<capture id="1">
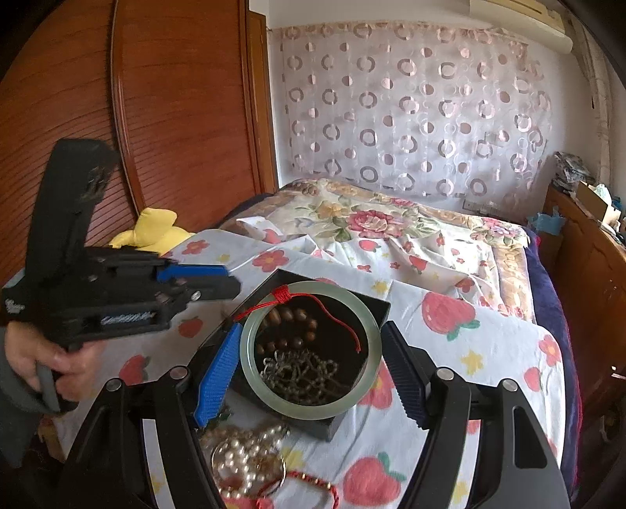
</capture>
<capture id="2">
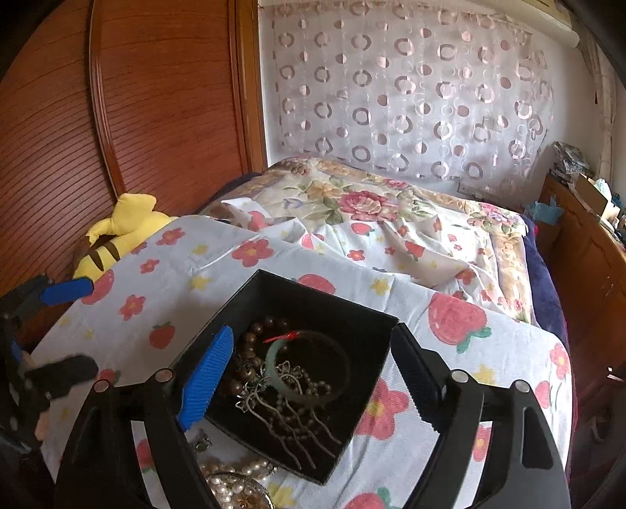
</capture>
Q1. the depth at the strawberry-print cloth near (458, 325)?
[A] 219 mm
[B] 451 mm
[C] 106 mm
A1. [A] 219 mm

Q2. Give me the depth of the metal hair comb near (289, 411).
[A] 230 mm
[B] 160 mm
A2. [B] 160 mm

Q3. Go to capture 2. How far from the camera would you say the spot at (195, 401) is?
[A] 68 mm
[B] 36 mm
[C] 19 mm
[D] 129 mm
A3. [A] 68 mm

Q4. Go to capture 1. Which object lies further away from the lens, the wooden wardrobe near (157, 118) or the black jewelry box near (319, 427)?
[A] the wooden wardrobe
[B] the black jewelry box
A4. [A] the wooden wardrobe

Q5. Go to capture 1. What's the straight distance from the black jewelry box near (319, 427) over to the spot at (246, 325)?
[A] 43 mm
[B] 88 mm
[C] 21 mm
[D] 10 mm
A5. [B] 88 mm

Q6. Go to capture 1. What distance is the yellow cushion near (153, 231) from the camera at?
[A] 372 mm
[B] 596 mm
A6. [B] 596 mm

